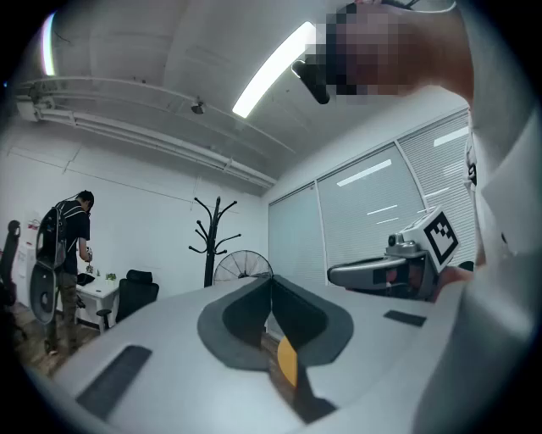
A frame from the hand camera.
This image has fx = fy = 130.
For this image, determine the depth of the point at x=346, y=115. (Unit: cm) No need to be exact. Just the number.
148
Now determine: the point at x=216, y=184 or the point at x=154, y=186, which is farther from the camera?
point at x=216, y=184
Range to the point at x=384, y=210 (cm)? No need to be exact. Just the number.
100
